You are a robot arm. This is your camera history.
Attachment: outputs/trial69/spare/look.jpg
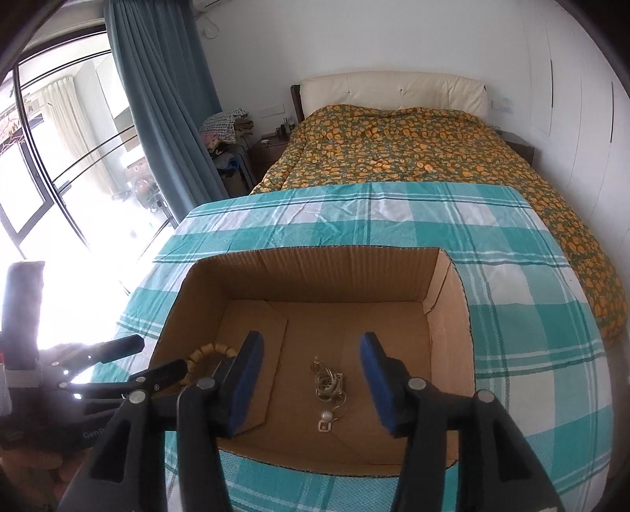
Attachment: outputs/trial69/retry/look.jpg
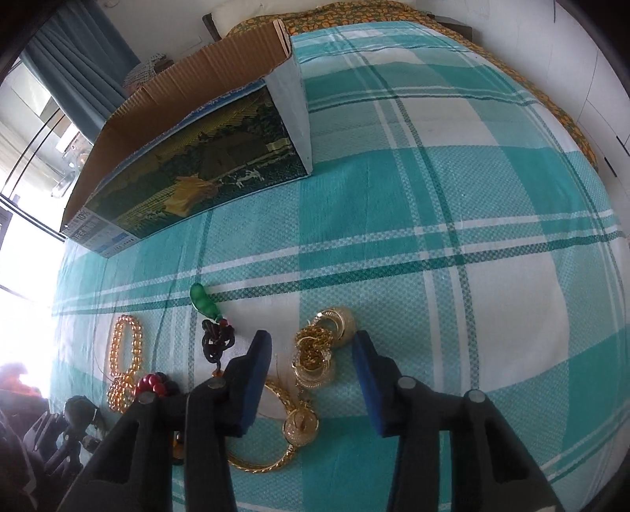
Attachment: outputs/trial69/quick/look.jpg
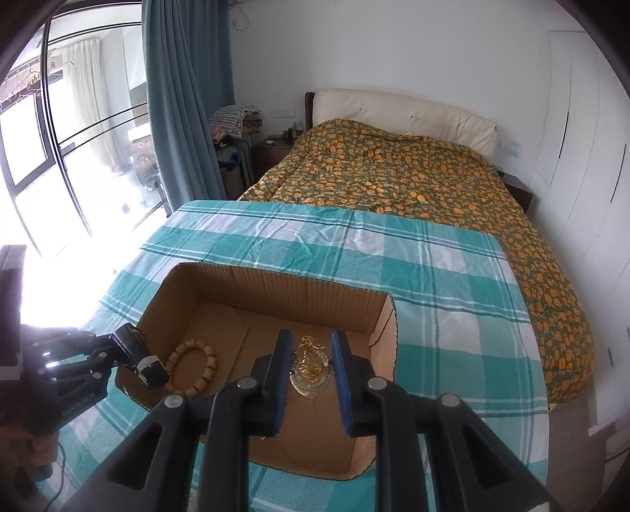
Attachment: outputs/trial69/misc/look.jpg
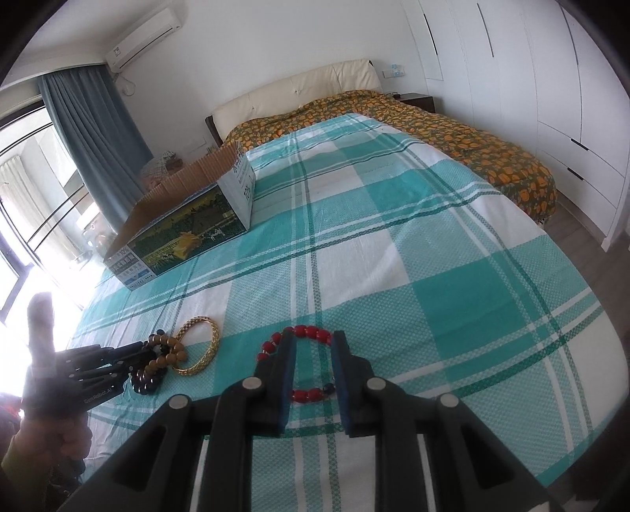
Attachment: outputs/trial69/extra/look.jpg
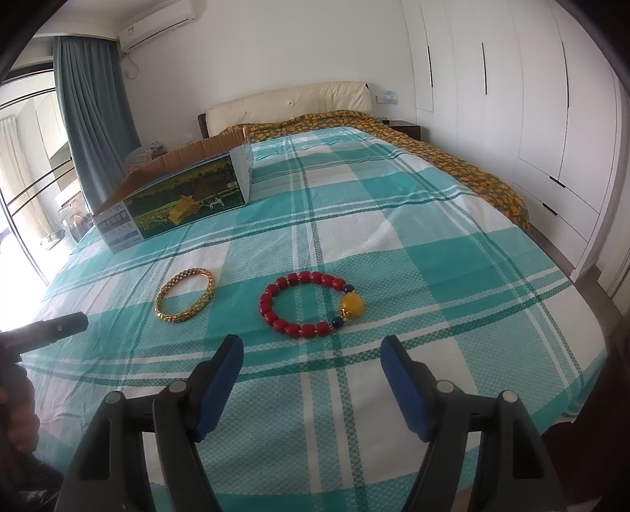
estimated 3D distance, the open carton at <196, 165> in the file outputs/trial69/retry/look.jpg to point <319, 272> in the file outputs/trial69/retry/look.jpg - 4 in
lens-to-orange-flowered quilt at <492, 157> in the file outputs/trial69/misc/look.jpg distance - 28 in
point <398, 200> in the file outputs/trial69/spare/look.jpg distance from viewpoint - 17 in
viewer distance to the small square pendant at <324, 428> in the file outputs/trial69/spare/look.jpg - 8 in
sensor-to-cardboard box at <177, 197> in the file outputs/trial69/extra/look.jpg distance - 12 in
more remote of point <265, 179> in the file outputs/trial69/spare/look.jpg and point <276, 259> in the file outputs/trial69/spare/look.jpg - Point <265, 179> in the file outputs/trial69/spare/look.jpg
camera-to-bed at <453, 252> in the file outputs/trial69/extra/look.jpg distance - 8 in
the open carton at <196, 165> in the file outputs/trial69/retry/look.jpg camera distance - 6 in
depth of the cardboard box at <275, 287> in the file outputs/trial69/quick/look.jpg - 12 in
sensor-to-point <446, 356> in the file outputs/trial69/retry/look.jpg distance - 4 in
